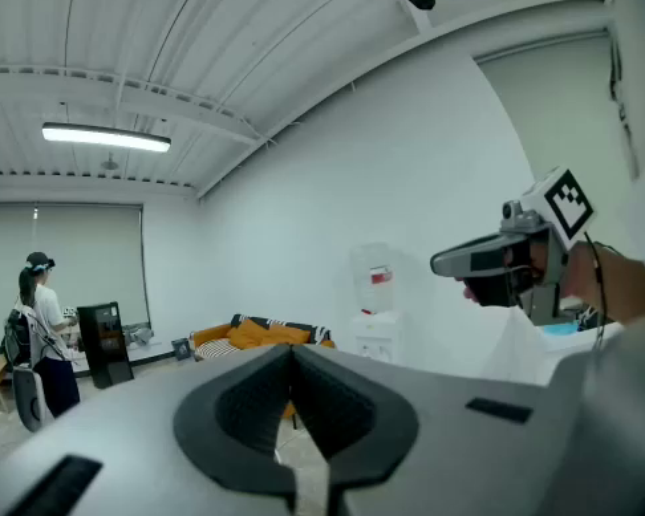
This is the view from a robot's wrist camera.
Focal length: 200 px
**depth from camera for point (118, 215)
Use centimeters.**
Estimated at 223.1 centimeters.

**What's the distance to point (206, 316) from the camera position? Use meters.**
The depth is 3.243 meters.

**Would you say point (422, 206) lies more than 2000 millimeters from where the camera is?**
nope

